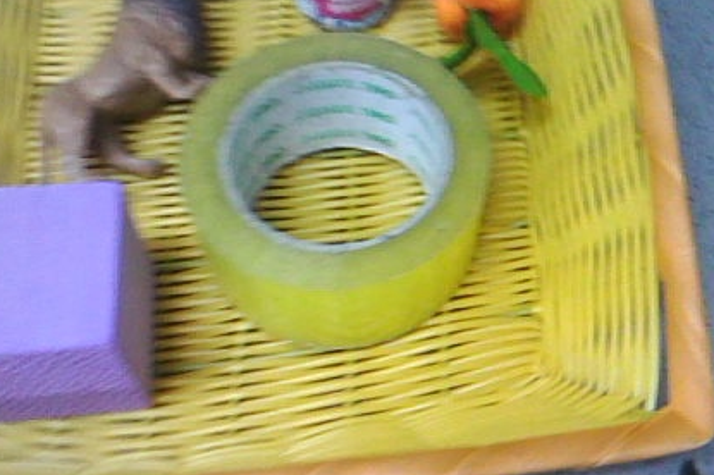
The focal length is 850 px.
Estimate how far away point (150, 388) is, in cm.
30.7
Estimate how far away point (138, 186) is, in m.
0.35
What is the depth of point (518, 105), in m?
0.38
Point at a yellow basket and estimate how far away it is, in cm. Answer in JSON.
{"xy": [541, 370], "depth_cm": 31.8}
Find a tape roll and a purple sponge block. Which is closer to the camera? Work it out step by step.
Tape roll: at (307, 95), depth ~ 32.8 cm
Purple sponge block: at (31, 288), depth ~ 26.4 cm
Comparison: 26.4 < 32.8
Closer: purple sponge block
